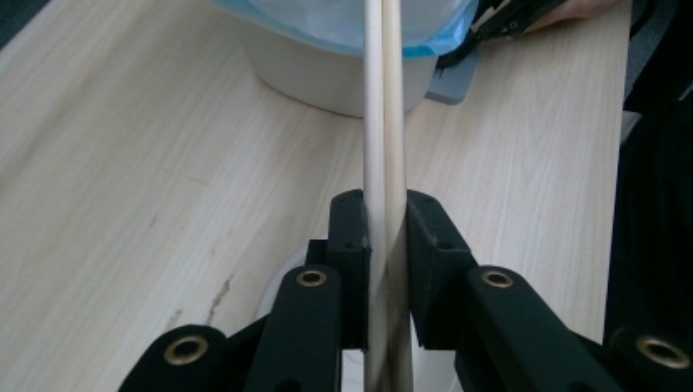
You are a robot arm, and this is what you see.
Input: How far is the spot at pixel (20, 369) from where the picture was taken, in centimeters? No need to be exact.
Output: approx. 26 cm
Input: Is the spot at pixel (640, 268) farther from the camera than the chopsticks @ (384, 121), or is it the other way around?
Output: the spot at pixel (640, 268)
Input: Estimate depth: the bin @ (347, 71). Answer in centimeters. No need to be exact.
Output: approx. 27 cm
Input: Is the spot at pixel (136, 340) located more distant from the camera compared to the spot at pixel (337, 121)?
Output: nope
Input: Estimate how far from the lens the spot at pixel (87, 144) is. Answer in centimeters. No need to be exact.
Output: approx. 33 cm
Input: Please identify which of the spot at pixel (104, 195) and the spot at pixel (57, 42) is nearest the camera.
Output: the spot at pixel (104, 195)
